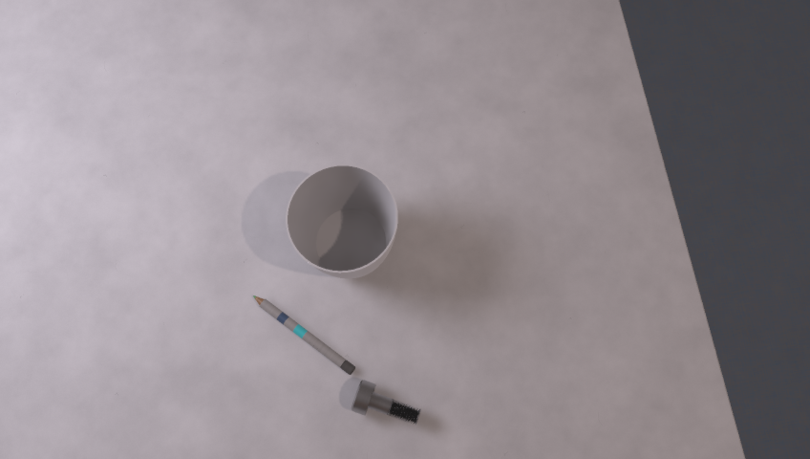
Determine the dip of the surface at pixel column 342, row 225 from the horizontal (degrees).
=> Approximately 0 deg
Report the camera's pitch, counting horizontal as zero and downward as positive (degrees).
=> Approximately 76 deg
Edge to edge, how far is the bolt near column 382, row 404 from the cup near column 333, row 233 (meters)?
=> Approximately 0.096 m
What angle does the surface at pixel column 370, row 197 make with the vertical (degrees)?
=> Approximately 8 deg
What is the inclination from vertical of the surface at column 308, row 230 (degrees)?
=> Approximately 9 deg
